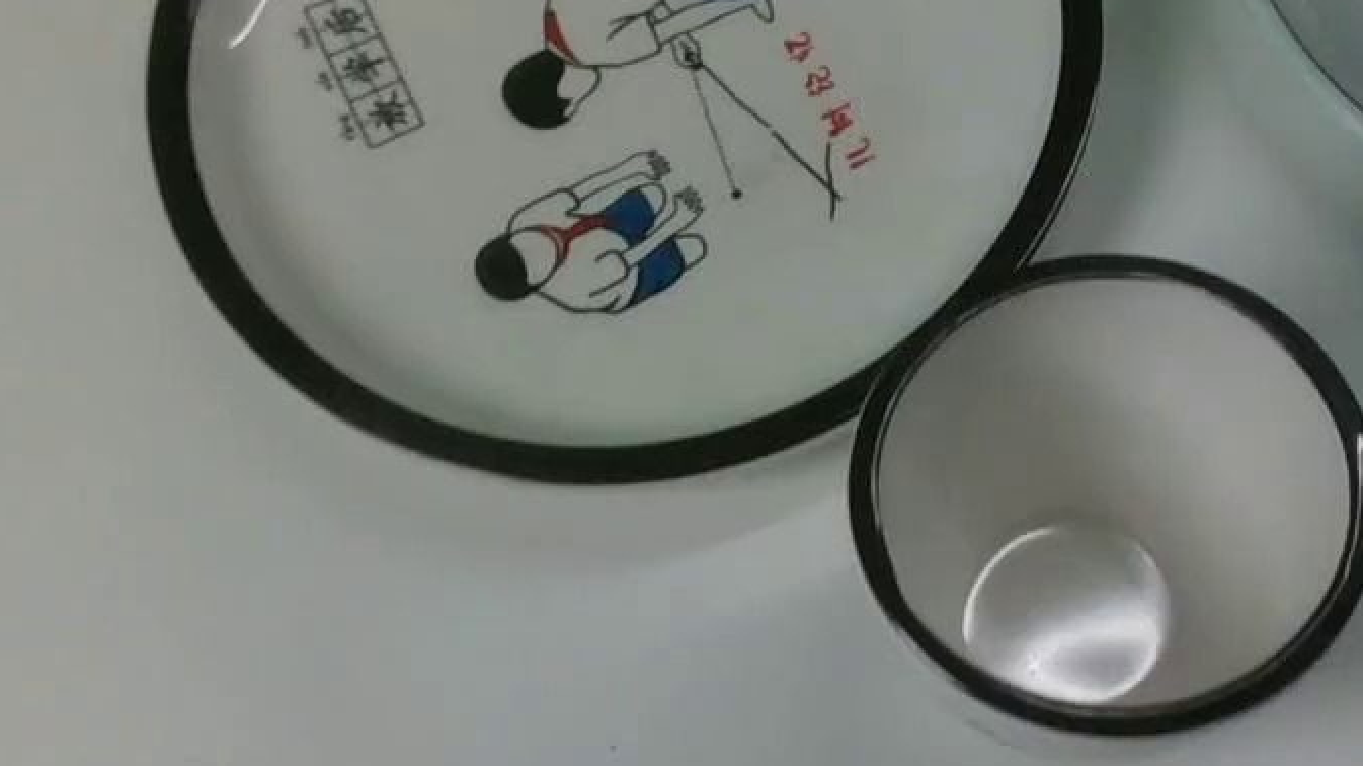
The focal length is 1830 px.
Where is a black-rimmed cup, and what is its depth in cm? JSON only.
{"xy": [1116, 477], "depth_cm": 32.1}
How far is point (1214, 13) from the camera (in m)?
0.372
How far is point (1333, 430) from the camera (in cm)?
26.7
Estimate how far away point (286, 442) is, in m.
0.367
